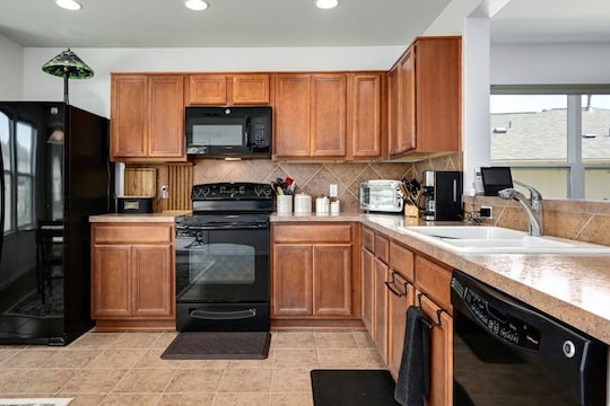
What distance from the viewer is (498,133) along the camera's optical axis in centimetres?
314

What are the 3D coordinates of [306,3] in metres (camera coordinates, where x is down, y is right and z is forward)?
(-1.45, 0.01, 2.72)

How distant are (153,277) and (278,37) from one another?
2.32m

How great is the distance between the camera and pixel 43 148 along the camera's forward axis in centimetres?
267

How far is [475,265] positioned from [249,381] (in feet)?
5.49

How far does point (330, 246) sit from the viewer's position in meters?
3.04

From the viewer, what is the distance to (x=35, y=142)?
266 cm

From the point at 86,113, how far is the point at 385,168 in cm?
264

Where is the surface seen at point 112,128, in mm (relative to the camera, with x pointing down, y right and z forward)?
(-667, -1711, 3268)

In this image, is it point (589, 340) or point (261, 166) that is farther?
point (261, 166)

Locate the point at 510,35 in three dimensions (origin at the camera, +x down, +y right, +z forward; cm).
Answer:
(-139, 170, 318)

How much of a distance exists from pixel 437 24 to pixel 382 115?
82 centimetres

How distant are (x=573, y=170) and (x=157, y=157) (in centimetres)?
331

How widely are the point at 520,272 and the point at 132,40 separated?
356 centimetres

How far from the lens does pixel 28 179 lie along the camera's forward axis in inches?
105

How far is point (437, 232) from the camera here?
1997mm

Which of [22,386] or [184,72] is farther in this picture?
[184,72]

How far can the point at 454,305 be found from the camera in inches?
50.0

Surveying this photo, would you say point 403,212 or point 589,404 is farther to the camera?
point 403,212

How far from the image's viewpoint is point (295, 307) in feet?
10.0

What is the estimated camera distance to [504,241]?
1.67 meters

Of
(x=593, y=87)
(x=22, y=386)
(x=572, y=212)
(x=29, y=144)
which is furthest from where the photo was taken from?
(x=593, y=87)

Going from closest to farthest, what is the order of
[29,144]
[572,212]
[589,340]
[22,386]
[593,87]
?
[589,340]
[572,212]
[22,386]
[29,144]
[593,87]
